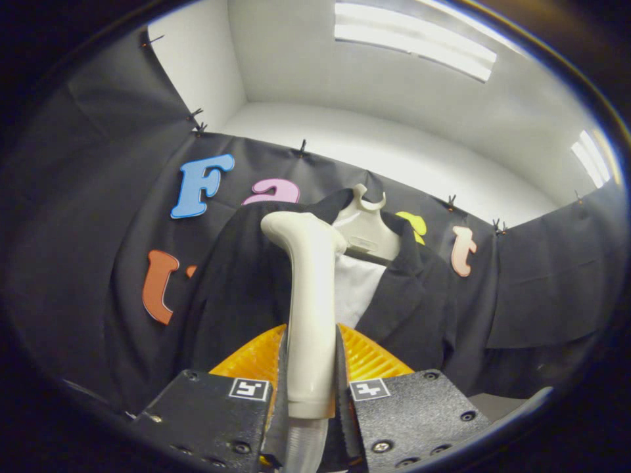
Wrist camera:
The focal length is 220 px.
the spot at pixel (x=411, y=262) depth from viewpoint: 0.297 m.
the spot at pixel (x=265, y=368) to the black suit jacket @ (x=414, y=295) straight line: 0.249 m.
the black suit jacket @ (x=414, y=295) depth value: 0.267 m.
depth gap the spot at pixel (x=327, y=86) vs the white garment steamer @ (x=309, y=309): 1.233 m.
estimated depth of the spot at pixel (x=265, y=368): 0.079 m.
